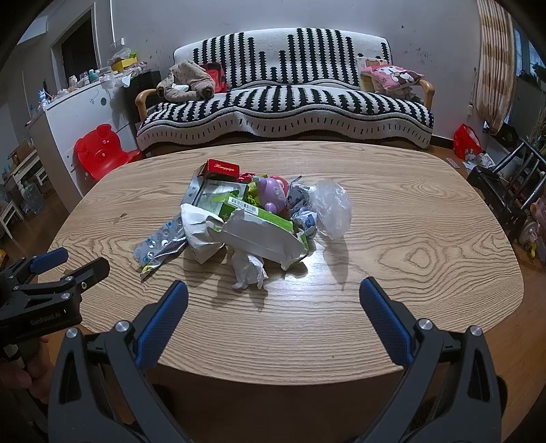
Locate the striped sofa and estimate the distance from the camera (centimetres). Format: JSON -> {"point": [287, 99], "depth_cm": 86}
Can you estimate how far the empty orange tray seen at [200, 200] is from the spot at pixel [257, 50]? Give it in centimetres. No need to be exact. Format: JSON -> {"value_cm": null}
How far does the spot at pixel [253, 231] lie from the point of view of this shot? Give it in centimetres. No need to be exact. Format: JSON -> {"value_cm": 24}
